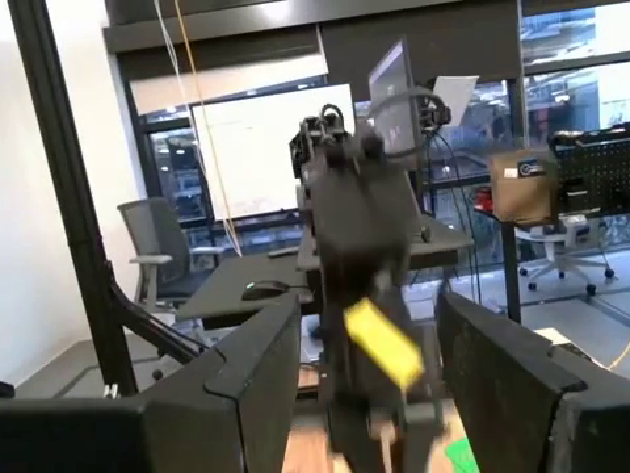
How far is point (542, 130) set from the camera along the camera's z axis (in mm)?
3488

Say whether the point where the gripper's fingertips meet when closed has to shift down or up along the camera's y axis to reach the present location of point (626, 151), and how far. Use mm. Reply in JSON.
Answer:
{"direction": "up", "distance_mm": 438}

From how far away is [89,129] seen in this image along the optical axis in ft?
10.860

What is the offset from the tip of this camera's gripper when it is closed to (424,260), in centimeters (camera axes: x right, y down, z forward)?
(26.3, 4.3, 95.7)

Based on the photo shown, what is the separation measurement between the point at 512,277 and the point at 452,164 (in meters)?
1.218

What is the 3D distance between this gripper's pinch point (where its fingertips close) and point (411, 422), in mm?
169

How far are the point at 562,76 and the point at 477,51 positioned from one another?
31.52 inches

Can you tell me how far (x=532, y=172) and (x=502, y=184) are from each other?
6.18 inches

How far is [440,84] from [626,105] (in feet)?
5.876

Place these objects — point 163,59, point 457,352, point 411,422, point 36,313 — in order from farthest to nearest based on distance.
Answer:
point 163,59 > point 36,313 > point 411,422 > point 457,352

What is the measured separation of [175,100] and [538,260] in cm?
324.8

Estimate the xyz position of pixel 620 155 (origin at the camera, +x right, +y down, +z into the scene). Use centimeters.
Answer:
(151.5, -40.1, 202.0)

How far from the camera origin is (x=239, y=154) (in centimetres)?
325.9

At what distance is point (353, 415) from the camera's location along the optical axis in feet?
0.841

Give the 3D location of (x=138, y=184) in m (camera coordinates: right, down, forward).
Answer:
(-1.444, -0.425, 3.544)

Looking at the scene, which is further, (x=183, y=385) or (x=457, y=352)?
(x=457, y=352)

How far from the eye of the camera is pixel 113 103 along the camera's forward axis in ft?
11.196

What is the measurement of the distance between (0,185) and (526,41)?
13.367 ft

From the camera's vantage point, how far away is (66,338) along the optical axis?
3.460 meters

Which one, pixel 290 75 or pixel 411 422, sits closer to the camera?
pixel 411 422

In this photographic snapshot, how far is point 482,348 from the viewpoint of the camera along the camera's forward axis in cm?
7.8

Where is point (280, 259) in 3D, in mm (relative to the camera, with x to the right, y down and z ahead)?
(-118, 79, 1478)

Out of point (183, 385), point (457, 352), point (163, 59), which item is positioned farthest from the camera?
point (163, 59)

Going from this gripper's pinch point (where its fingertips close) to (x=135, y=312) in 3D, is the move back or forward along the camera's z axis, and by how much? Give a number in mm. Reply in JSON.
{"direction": "forward", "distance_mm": 549}

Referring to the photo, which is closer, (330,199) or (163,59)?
(330,199)

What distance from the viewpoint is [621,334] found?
235.8 cm

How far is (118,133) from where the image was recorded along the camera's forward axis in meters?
3.438
